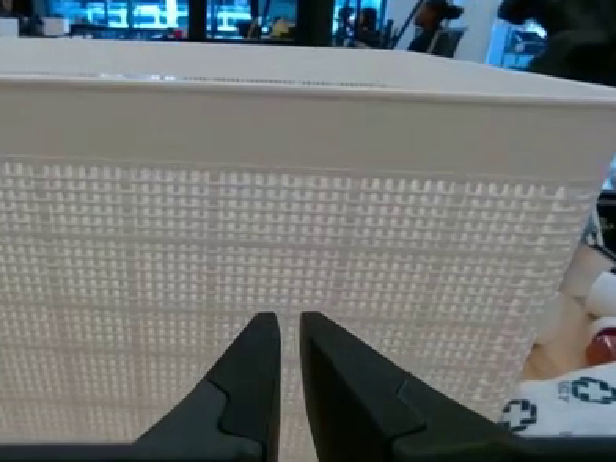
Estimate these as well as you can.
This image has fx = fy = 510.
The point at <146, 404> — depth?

Around 18.2 centimetres

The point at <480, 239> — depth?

Around 16.8 centimetres

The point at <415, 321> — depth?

Around 17.9 centimetres

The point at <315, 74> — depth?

Around 41.0 centimetres

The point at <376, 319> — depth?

Around 17.7 centimetres

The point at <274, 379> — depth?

Around 7.4 centimetres

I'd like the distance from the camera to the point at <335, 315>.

Around 17.4 centimetres

